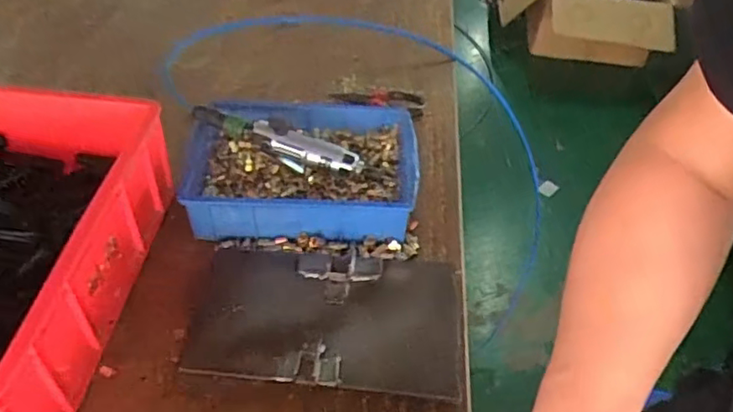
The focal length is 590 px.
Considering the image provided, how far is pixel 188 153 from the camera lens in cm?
90.3

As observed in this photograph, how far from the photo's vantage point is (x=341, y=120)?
0.860 meters

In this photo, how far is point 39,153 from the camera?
80.2 centimetres

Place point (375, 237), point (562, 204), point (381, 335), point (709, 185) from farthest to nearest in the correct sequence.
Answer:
point (562, 204) > point (375, 237) > point (381, 335) > point (709, 185)

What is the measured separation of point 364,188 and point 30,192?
16.85 inches

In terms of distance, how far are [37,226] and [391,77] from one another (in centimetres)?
60.2

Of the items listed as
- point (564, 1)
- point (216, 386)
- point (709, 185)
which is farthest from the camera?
point (564, 1)

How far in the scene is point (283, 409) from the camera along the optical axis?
61.5 cm

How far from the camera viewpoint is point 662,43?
2.276 metres

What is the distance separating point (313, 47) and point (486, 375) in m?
0.940

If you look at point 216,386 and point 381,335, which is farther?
point 381,335

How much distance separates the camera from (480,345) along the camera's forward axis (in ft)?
5.146

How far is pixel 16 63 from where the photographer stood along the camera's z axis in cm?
119.4

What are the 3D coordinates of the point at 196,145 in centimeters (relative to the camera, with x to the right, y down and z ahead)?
(-25.6, -9.1, 89.7)

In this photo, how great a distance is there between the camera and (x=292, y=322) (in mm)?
691

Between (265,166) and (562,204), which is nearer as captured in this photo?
(265,166)

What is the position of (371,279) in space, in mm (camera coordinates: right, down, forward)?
(6, 89, 726)

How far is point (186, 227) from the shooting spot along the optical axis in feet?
2.610

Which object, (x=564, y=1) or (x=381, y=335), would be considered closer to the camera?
(x=381, y=335)

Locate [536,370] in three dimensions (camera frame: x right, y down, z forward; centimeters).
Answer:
(44.2, 42.8, 154.6)

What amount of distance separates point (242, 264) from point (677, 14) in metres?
2.185

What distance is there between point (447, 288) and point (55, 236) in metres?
0.484

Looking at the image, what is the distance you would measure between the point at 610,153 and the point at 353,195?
156.8 centimetres
